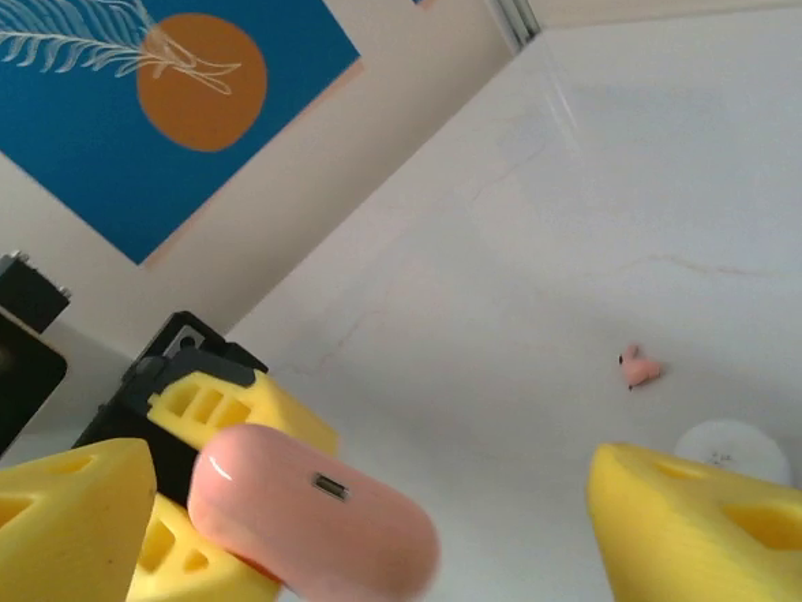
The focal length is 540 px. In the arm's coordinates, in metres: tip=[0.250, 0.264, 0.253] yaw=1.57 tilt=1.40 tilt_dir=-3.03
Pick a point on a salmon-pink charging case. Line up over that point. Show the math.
Salmon-pink charging case: at (281, 505)
Where the gripper would land: below the image
Offset right in the image ≈ -0.028 m
Offset up in the image ≈ 0.005 m
Image right, in the arm's axes = (cos(yaw), sin(yaw)) = (cos(1.57), sin(1.57)) = (0.001, 1.000)
Image up, in the arm's axes = (-sin(yaw), cos(yaw)) = (-1.000, 0.001)
Move = offset right × image right + offset up × image up = -0.028 × (0.001, 1.000) + 0.005 × (-1.000, 0.001) = (-0.005, -0.028) m
Target = tip + move = (0.250, 0.264) + (-0.005, -0.028) = (0.245, 0.236) m
Length of the move = √((-0.005)² + (-0.028)²) = 0.028 m
Already lined up (within 0.02 m)? 0.028 ≥ 0.02, so no
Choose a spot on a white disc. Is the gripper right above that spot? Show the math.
White disc: at (734, 445)
Where the gripper would land: below the image
Offset right in the image ≈ 0.068 m
Offset up in the image ≈ 0.101 m
Image right, in the arm's axes = (cos(yaw), sin(yaw)) = (cos(1.57), sin(1.57)) = (0.001, 1.000)
Image up, in the arm's axes = (-sin(yaw), cos(yaw)) = (-1.000, 0.001)
Move = offset right × image right + offset up × image up = 0.068 × (0.001, 1.000) + 0.101 × (-1.000, 0.001) = (-0.101, 0.068) m
Target = tip + move = (0.250, 0.264) + (-0.101, 0.068) = (0.149, 0.332) m
Length of the move = √((-0.101)² + 0.068²) = 0.122 m
Lined up (within 0.02 m)? 0.122 ≥ 0.02, so no
